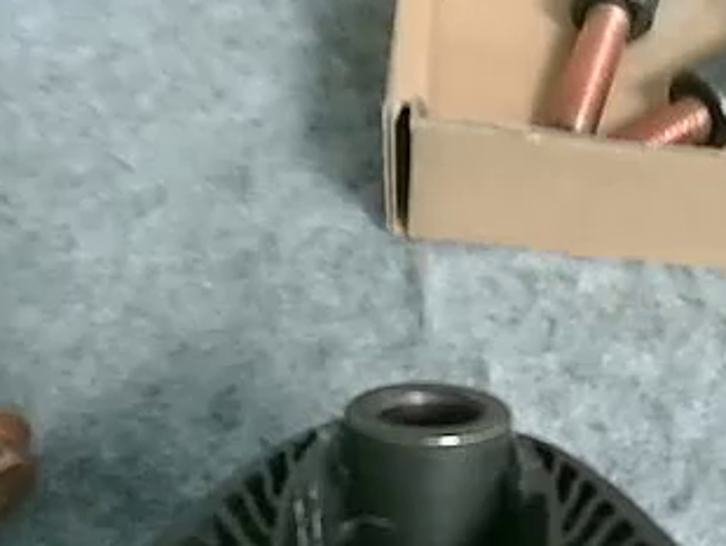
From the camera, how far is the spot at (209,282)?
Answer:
196 mm
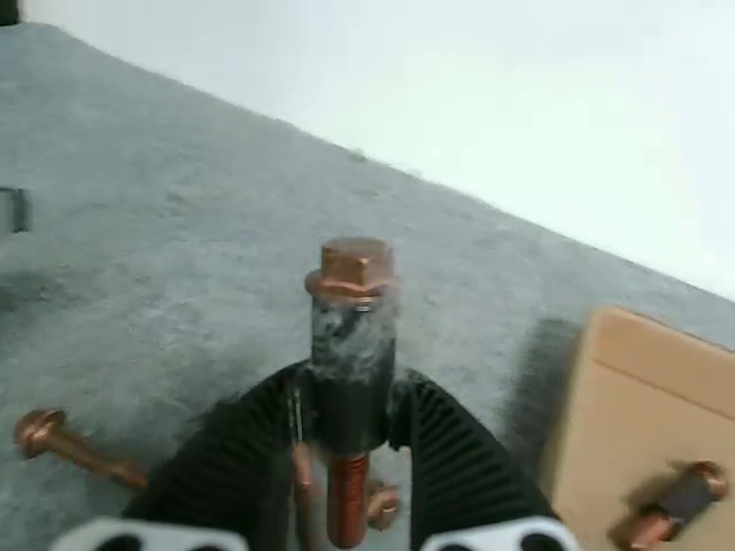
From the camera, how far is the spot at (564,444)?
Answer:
214 mm
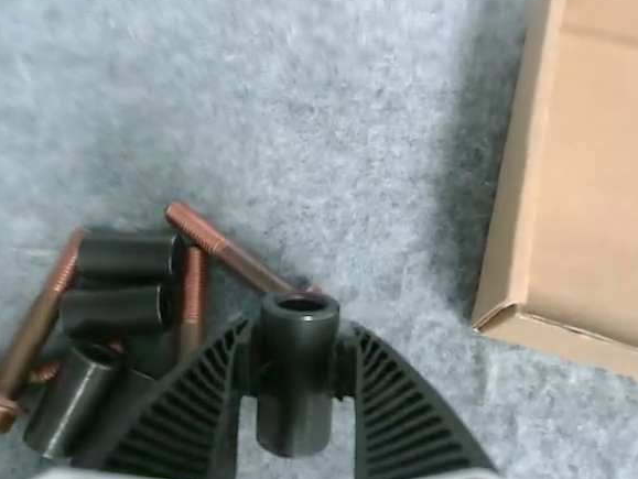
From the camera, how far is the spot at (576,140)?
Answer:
204 mm
